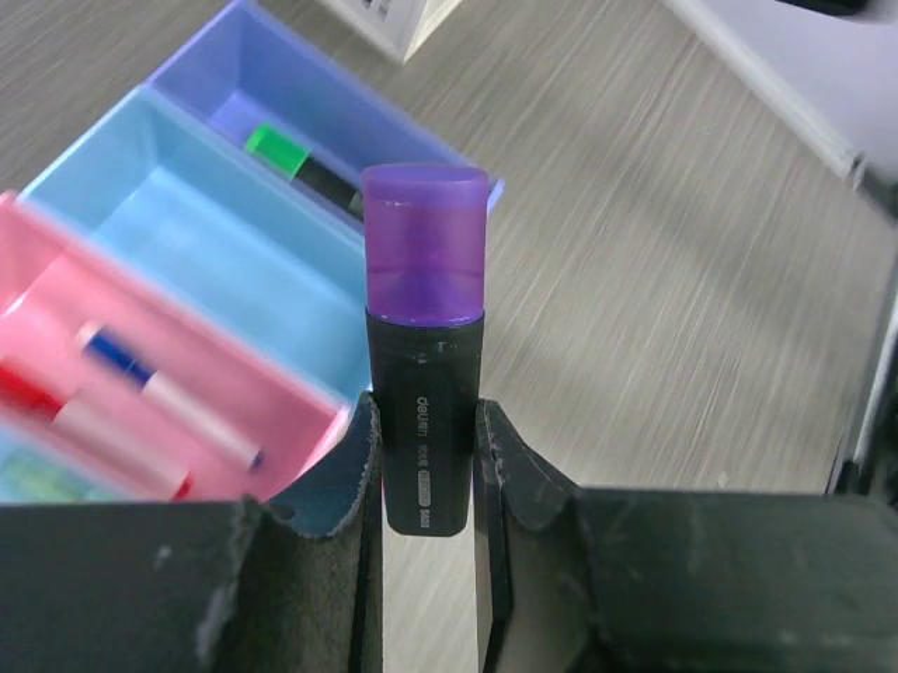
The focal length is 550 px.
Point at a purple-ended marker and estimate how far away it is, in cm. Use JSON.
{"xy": [425, 211], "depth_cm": 10.9}
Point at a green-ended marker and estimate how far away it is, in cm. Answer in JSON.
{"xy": [267, 143], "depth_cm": 31.9}
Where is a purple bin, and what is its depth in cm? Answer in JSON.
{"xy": [244, 73], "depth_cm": 31.8}
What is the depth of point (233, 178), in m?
0.27
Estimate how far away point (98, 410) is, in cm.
27.7
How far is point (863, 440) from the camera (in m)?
0.47
